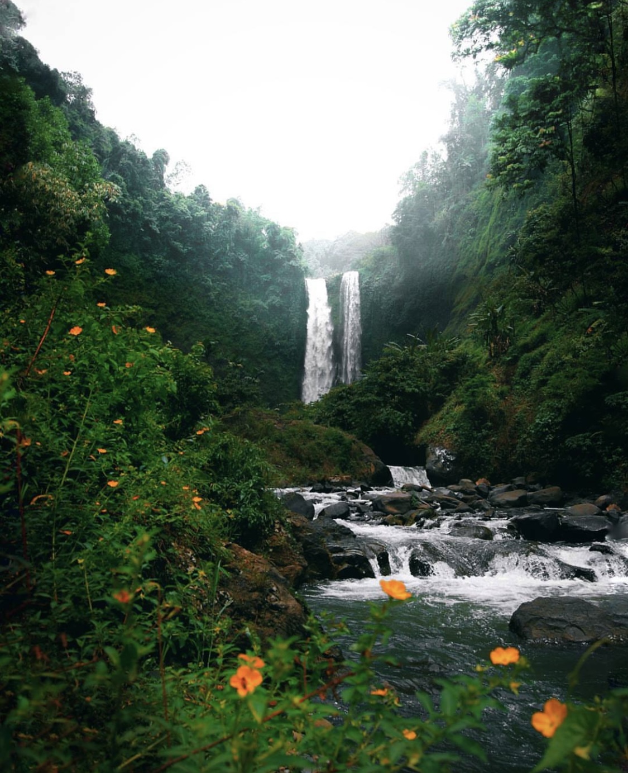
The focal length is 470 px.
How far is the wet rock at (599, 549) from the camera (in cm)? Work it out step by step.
Edges: (589, 547), (613, 551)
Real size ≈ 39.2 cm
Size in pixels = √((613 − 589)² + (551 − 547)²) = 24 px
Distance = focal length × real size / size in pixels = 470 × 39.2 / 24 = 767.7 cm
